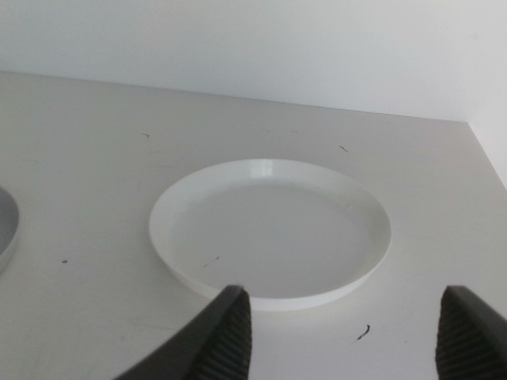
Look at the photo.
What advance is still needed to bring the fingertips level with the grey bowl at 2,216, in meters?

roughly 0.235 m

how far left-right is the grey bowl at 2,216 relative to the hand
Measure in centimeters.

left: 25.2 cm

